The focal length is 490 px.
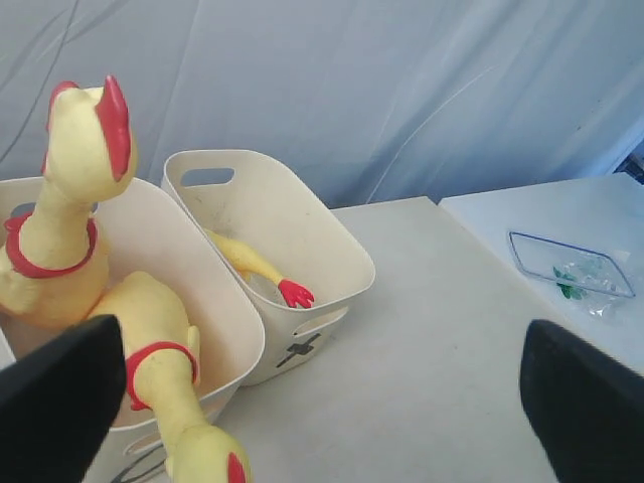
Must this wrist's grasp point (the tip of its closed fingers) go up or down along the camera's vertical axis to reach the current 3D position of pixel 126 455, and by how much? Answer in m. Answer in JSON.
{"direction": "down", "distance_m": 0.129}

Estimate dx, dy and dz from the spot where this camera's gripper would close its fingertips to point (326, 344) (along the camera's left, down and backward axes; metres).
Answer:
(-0.006, 0.129, -0.514)

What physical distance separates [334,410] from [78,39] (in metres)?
0.50

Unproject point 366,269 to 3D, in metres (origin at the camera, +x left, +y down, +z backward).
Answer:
(-0.052, 0.056, -0.549)

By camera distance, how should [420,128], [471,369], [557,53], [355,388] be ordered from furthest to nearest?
[557,53] → [420,128] → [471,369] → [355,388]

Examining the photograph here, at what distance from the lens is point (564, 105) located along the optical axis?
1436 millimetres

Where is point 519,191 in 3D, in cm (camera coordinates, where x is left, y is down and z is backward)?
(-53.9, -7.3, -134.6)

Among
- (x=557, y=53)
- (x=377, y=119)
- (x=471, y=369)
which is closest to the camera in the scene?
(x=471, y=369)

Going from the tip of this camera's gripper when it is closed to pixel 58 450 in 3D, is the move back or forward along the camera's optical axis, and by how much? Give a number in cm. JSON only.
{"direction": "back", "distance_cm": 2.6}

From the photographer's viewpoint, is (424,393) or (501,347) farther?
(501,347)

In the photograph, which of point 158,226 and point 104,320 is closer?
point 104,320

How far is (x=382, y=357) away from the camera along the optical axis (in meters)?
0.66

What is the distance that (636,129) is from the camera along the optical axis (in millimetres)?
2023

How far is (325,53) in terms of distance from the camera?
76.7 cm

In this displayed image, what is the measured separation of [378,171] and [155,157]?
0.54 metres

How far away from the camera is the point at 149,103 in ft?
2.13

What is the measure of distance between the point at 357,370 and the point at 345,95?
1.547 feet

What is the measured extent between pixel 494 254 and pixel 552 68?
549 millimetres

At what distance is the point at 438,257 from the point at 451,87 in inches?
14.54

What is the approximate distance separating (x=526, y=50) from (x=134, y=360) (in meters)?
1.08

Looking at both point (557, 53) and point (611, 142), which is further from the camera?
point (611, 142)

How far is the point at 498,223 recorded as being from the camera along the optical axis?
1.12 m

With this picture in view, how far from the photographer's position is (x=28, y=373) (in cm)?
8.7

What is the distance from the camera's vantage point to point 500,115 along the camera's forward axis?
1.25 meters

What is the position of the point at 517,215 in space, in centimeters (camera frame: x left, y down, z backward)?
(-47.9, -0.7, -120.8)

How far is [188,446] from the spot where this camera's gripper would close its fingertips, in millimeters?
165

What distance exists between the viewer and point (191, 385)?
32.1 centimetres
